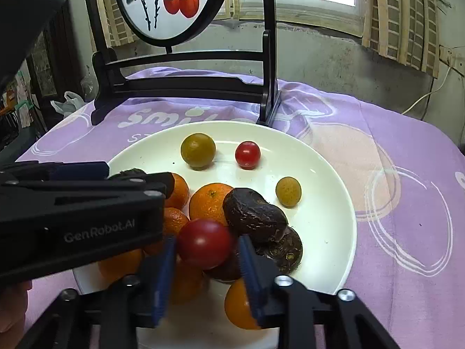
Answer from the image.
If the robot picked up the black stand at (116,88), it would carry it to the tomato at (204,241) by moving it to the right in the frame.
In this picture, the black stand at (116,88) is positioned, with respect to the plate at (196,331), to the left.
The side of the image the black stand at (116,88) must move toward to reach the dark wrinkled fruit at (248,213) is the right.
toward the tomato at (204,241), the camera-relative depth direction for the black stand at (116,88): closer
Pushing the black stand at (116,88) to the dark wrinkled fruit at (248,213) moves it, in depth from the camera, closer
the plate at (196,331) is the destination; in depth from the camera, the black stand at (116,88) goes closer
the on-screen vertical direction for getting the tomato at (204,241) to the plate at (196,331) is down
